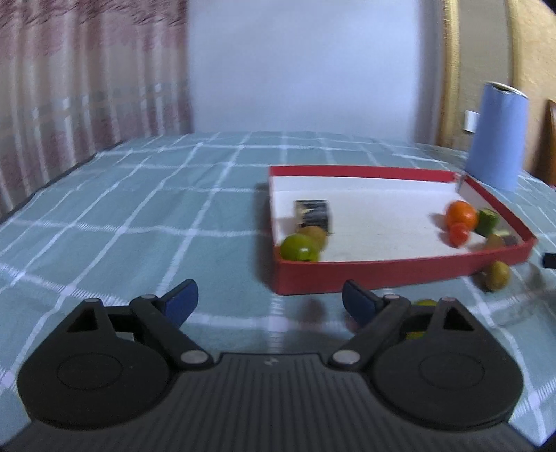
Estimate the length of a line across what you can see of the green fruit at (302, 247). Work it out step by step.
Physical size ≈ 2.8 cm
Opposite edges: (280, 247), (317, 247)
Apparent size = 317 - 280 = 37 px
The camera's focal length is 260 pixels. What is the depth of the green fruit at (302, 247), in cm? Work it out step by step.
Distance from the camera = focal length × physical size / apparent size = 260 × 2.8 / 37 = 19.7 cm
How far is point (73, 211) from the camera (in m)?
0.293
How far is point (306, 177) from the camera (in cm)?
33.3
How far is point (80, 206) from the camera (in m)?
0.307
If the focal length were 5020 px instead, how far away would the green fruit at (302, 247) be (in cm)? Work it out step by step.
Distance from the camera = focal length × physical size / apparent size = 5020 × 2.8 / 37 = 379.9 cm
